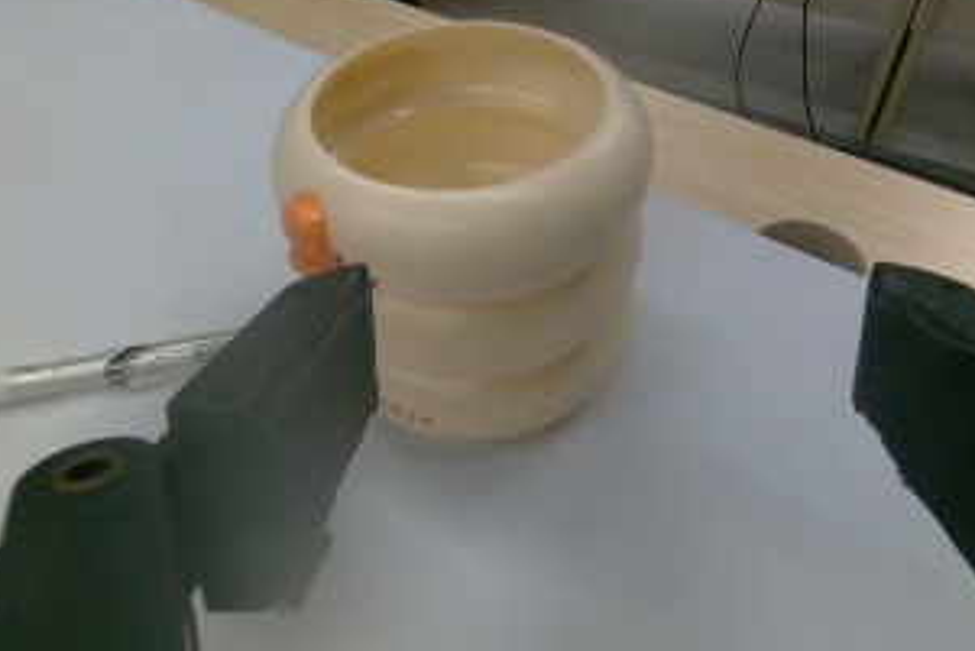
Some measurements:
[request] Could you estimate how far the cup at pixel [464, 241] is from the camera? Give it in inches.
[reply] The depth of the cup at pixel [464, 241] is 6.5 in.
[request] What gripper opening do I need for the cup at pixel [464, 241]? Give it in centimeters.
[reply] To fit around the cup at pixel [464, 241], the fingers should spread 9.7 cm.
